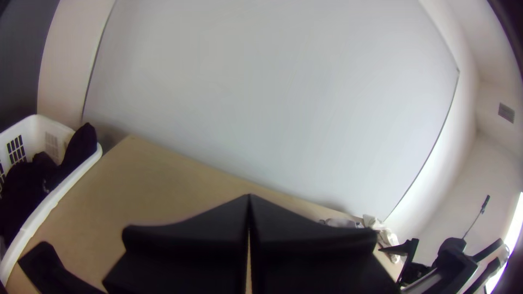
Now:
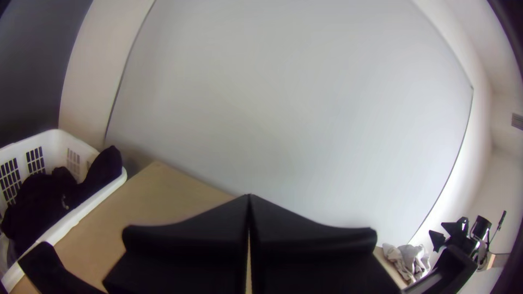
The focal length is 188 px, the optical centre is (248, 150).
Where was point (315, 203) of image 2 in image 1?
[291, 173]
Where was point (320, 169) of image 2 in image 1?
[296, 137]
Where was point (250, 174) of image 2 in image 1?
[225, 143]
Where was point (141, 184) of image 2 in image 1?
[117, 159]
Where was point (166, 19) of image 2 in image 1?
out of view
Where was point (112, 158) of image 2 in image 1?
[87, 135]
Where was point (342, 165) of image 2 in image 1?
[319, 135]
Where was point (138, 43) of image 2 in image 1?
[112, 19]
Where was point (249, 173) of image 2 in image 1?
[224, 143]
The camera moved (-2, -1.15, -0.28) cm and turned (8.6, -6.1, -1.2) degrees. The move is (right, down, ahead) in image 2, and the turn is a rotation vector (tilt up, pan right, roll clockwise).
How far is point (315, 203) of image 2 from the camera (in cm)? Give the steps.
In image 1: (291, 173)
Lens distortion: small
With the camera's turn undone = (291, 173) rotated by (-8.6, 6.1, 1.2) degrees = (314, 205)
Disparity in y = 205 - 203 = 2 px, too small to triangulate
Depth by eye ≈ 73.2 cm
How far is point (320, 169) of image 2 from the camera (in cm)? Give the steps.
In image 1: (296, 137)
Lens distortion: small
With the camera's turn undone = (296, 137) rotated by (-8.6, 6.1, 1.2) degrees = (318, 167)
Disparity in x = 318 - 320 = -2 px, too small to triangulate
Depth by eye ≈ 68.9 cm
